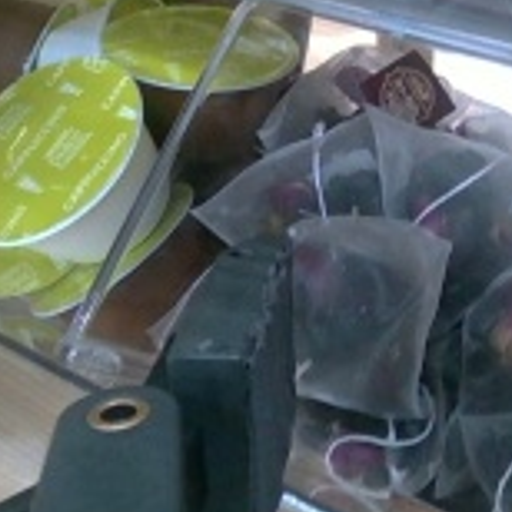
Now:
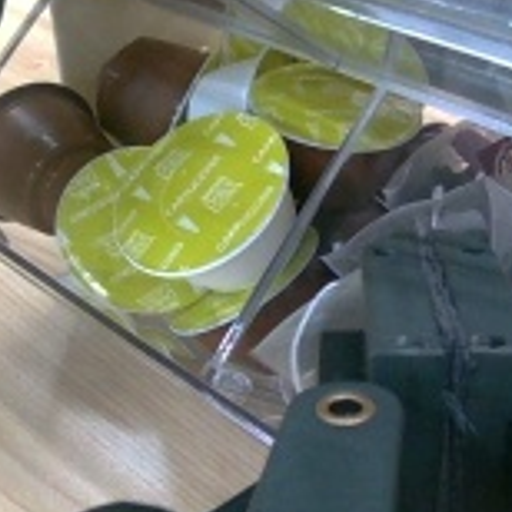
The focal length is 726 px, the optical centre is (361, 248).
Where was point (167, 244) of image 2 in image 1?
[7, 210]
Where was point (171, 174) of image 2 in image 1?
[10, 132]
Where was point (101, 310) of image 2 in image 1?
out of view
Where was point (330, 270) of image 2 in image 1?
[206, 228]
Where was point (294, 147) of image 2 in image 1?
[150, 91]
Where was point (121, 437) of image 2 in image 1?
out of view
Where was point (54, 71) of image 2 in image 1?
out of view
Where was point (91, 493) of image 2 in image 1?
out of view
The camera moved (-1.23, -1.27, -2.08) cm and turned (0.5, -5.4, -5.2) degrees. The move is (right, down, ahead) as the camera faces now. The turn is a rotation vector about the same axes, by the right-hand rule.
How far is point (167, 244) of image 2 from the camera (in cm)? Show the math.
Match in image 1: (7, 210)
Lens distortion: small
Corrected for the turn = (7, 210) rotated by (-0.5, 5.4, 5.2) degrees = (93, 190)
Disparity in x = 93 − 167 = -74 px
Pixels from centre = 93 − 361 = -268 px
Depth = (focal length × move right − pixels from centre × move ahead) / disparity = (726 × (-1.23) − (-268) × (-2.08)) / (-74) = (-892.98 − 557.44) / (-74) = -1450.42 / (-74) = 19.6 cm
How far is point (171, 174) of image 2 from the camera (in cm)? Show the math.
Match in image 1: (10, 132)
Lens distortion: small
Corrected for the turn = (10, 132) rotated by (-0.5, 5.4, 5.2) degrees = (102, 116)
Disparity in x = 102 − 171 = -69 px
Pixels from centre = 102 − 361 = -259 px
Depth = (focal length × move right − pixels from centre × move ahead) / disparity = (726 × (-1.23) − (-259) × (-2.08)) / (-69) = (-892.98 − 538.72) / (-69) = -1431.7 / (-69) = 20.7 cm
